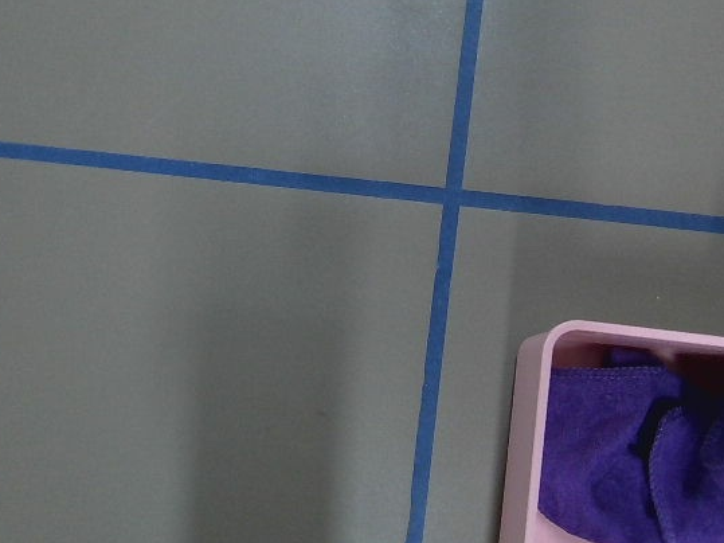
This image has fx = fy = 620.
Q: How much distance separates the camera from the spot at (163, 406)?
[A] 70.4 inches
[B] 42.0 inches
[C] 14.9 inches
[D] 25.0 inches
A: C
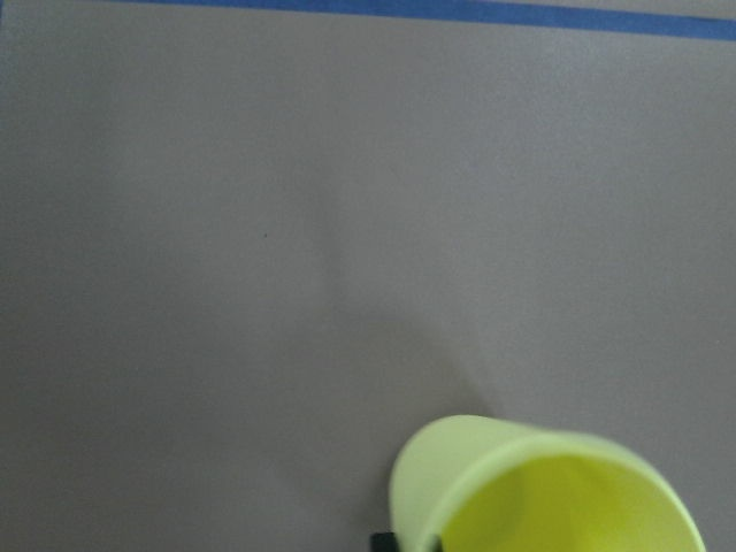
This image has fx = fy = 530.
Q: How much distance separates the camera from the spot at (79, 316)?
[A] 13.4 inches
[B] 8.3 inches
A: B
